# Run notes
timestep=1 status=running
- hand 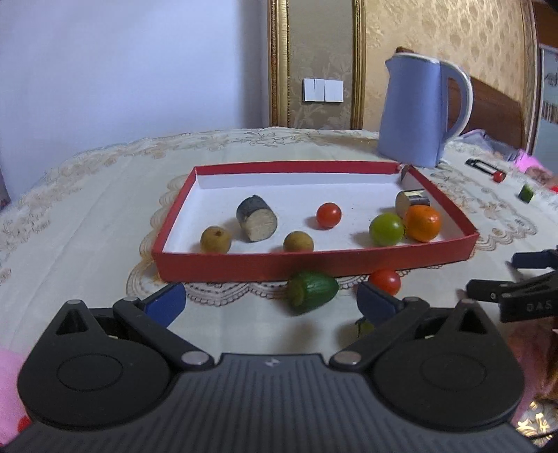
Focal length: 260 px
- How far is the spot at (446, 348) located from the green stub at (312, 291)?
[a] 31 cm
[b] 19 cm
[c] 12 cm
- c
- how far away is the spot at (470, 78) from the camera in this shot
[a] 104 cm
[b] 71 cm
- a
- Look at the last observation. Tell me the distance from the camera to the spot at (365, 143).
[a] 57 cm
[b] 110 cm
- a
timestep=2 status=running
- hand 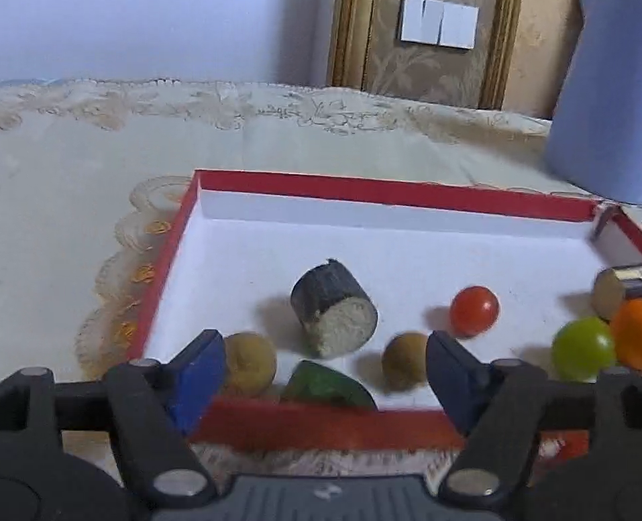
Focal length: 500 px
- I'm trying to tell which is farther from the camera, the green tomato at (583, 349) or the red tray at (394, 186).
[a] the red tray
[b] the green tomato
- a
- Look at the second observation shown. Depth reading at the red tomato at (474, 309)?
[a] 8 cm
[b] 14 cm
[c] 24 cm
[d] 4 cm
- c
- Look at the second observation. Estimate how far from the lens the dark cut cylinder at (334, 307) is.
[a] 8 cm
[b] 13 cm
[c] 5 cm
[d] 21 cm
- d
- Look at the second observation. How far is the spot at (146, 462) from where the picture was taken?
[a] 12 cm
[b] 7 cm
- b
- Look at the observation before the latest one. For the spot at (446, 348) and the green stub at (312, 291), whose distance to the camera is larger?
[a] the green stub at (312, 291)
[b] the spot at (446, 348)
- a
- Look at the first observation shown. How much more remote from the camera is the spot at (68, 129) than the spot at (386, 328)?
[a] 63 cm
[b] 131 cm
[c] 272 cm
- a
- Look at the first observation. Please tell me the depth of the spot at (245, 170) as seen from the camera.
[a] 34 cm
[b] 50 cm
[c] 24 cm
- a
